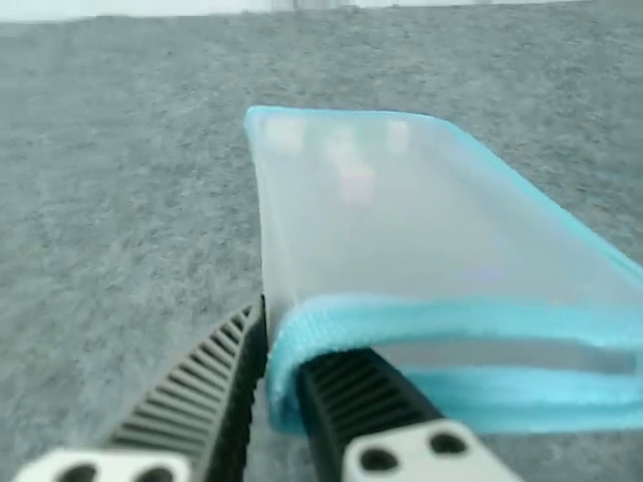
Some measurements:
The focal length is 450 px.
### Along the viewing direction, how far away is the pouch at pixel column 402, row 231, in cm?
21.5 centimeters.

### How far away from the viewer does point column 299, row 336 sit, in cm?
10.1 centimeters.

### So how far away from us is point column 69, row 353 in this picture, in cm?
20.2 centimeters.

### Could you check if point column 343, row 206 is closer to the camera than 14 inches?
Yes.

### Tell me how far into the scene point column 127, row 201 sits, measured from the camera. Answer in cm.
25.3 centimeters.

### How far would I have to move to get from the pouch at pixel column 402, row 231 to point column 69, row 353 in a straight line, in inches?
6.3 inches.

